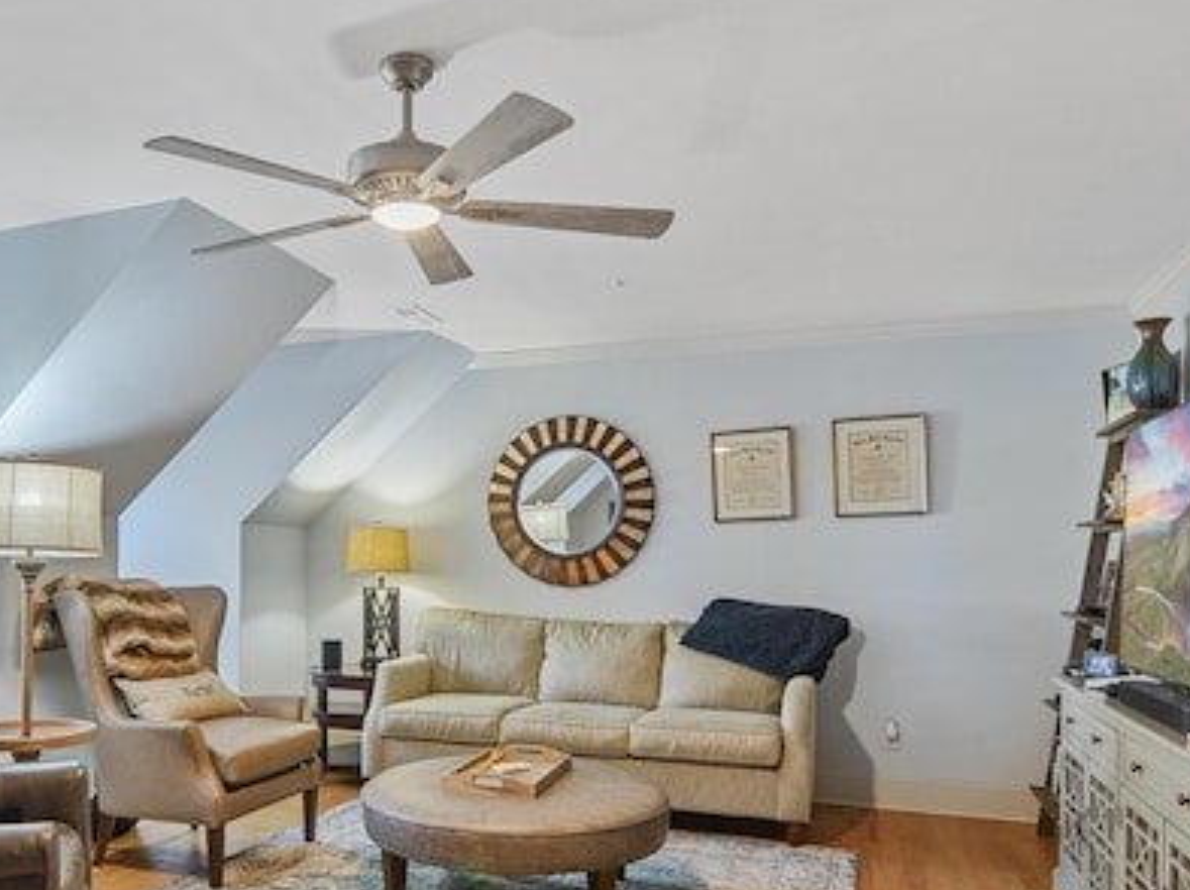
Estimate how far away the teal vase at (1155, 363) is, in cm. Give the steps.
Edges: (1152, 316), (1152, 410)
Real span ~ 33.9 cm
Span in pixels = 410 - 316 = 94 px
Focal length ~ 970 px
Distance from the camera = focal length * real span / span in pixels = 970 * 33.9 / 94 = 349.8 cm
